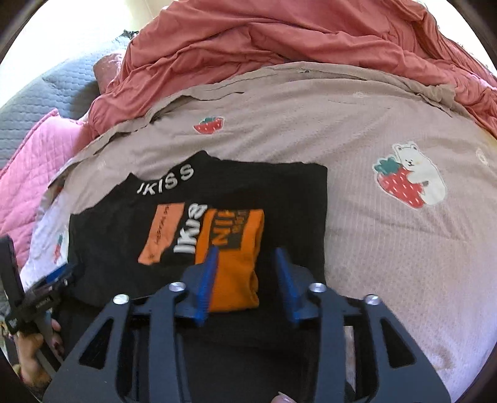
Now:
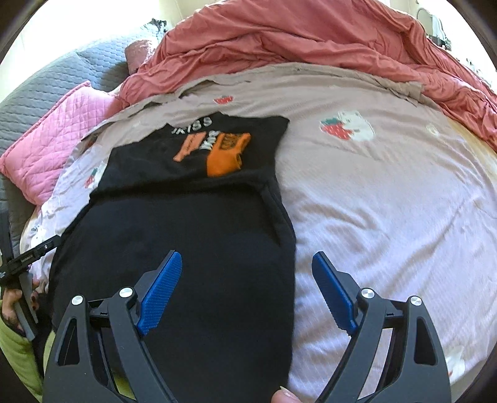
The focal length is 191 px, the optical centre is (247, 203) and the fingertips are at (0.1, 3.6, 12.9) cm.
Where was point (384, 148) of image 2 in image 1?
[458, 212]
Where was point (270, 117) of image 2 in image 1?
[290, 164]
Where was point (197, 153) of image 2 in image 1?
[171, 261]
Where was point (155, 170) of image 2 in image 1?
[117, 284]
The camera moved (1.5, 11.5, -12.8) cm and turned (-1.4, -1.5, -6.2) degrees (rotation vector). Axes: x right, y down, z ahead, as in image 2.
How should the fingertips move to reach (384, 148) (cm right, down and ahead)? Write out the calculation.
Match in image 1: (458, 212)
Lens distortion: too large to triangulate
Depth by eye ≈ 22.4 cm
Right of the camera ≈ 20.8 cm
Down from the camera ≈ -8.4 cm
Offset = (right, down, depth) - fingertips = (20.8, -8.4, 22.4) - (0.1, 3.6, 12.9) = (20.7, -12.0, 9.5) cm
Between the fingers? no
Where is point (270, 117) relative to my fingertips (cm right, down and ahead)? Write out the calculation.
Match in image 1: (290, 164)
Lens distortion: too large to triangulate
Depth by eye ≈ 30.9 cm
Right of the camera ≈ 4.2 cm
Down from the camera ≈ -15.1 cm
Offset = (right, down, depth) - fingertips = (4.2, -15.1, 30.9) - (0.1, 3.6, 12.9) = (4.1, -18.7, 18.0) cm
Between the fingers? no
